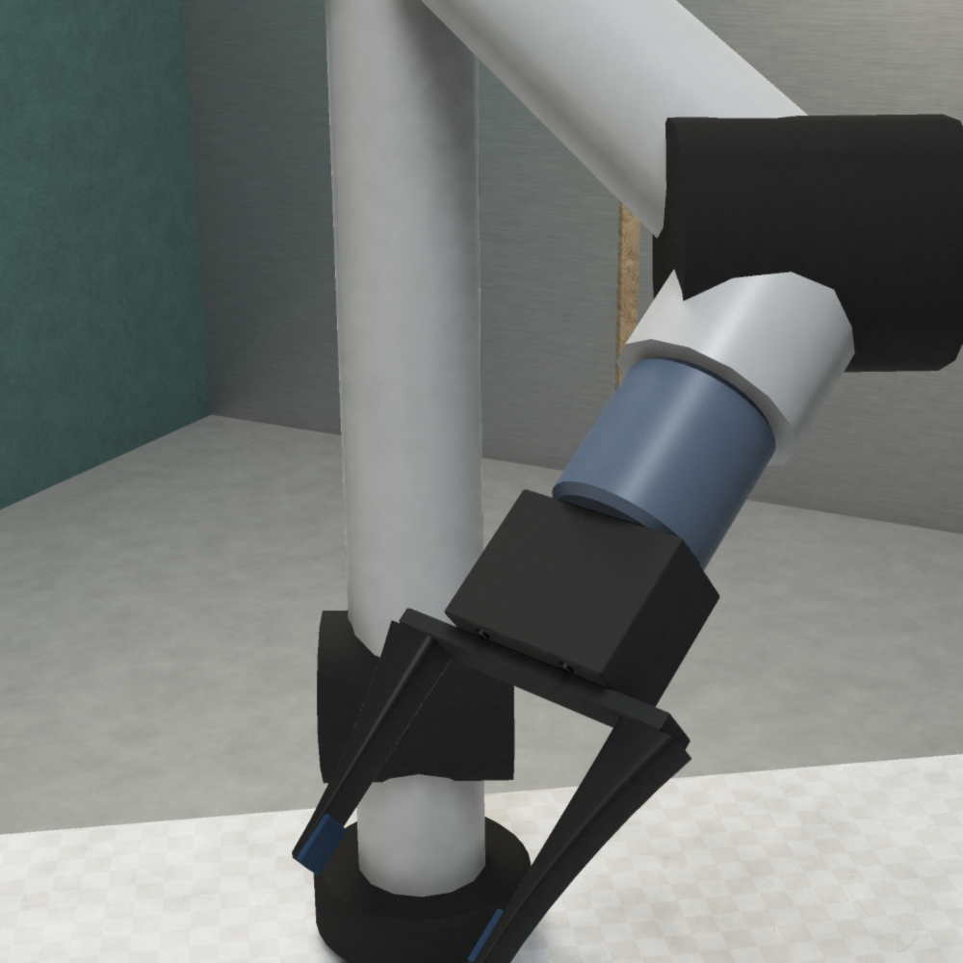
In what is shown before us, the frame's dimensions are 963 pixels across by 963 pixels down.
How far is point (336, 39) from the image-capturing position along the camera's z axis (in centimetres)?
68.6

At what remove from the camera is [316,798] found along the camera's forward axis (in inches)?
85.82

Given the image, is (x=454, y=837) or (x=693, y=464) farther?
(x=454, y=837)

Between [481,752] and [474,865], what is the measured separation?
0.080 metres

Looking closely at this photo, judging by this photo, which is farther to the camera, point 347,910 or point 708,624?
point 708,624

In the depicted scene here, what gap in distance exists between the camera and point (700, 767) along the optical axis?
2250 millimetres

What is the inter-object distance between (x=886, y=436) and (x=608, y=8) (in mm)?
2616

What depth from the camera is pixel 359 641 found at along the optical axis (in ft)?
2.517

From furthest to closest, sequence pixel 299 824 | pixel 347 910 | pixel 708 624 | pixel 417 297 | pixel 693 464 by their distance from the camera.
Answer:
pixel 708 624 → pixel 299 824 → pixel 347 910 → pixel 417 297 → pixel 693 464

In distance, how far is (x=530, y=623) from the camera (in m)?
0.480

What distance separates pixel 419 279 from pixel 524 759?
164.8 cm

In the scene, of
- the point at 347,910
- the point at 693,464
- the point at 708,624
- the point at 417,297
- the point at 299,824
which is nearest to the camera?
the point at 693,464

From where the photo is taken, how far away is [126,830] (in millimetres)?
923

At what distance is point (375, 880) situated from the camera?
2.648ft

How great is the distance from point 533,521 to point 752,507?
2761mm

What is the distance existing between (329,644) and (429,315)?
0.558 ft

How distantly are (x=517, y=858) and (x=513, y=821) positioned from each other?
0.098 meters

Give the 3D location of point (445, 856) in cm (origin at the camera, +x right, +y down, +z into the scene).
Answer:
(-1.8, 18.7, 79.4)

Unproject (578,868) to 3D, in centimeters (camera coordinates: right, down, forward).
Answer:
(2.7, 10.9, 44.8)

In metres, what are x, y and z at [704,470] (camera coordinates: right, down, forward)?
(0.068, -0.003, 0.488)

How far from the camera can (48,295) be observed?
327.7cm

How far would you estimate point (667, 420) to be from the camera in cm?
49.1
